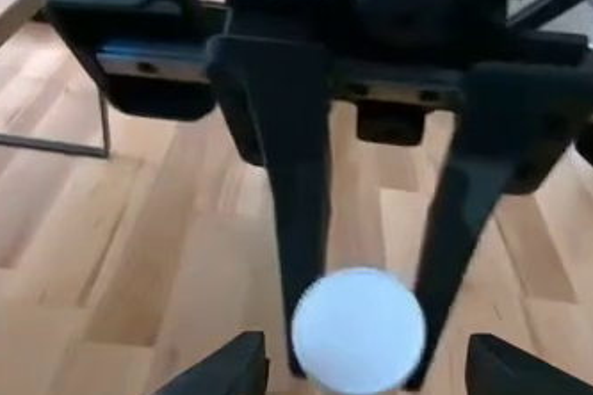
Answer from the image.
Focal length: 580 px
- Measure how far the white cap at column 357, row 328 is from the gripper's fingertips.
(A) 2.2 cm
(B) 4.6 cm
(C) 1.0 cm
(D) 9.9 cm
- C
